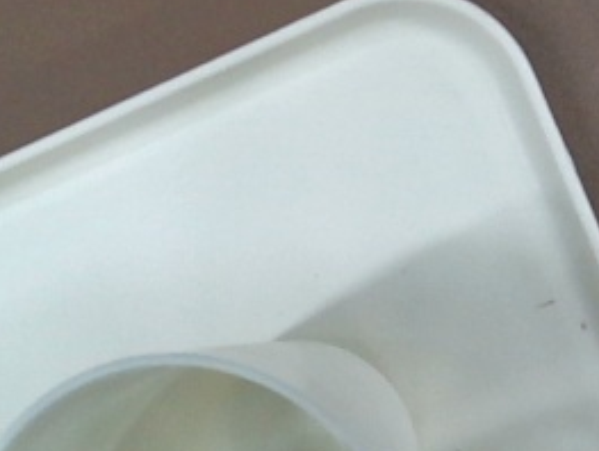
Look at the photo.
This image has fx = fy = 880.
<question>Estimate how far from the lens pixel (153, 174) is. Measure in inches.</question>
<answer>9.2 inches</answer>
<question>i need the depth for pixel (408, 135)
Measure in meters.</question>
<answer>0.214 meters</answer>
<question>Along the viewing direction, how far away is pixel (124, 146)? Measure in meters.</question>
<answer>0.234 meters</answer>
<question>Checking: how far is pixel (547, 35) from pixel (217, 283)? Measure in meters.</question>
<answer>0.103 meters</answer>
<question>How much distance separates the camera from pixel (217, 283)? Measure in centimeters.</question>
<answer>22.9 centimeters</answer>
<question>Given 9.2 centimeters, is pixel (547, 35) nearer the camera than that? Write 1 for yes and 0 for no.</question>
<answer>0</answer>
